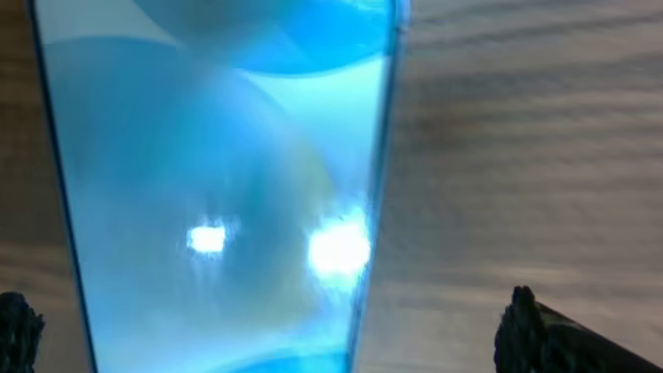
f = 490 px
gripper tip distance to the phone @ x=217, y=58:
5.5 cm
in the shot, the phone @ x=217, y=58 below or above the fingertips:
above
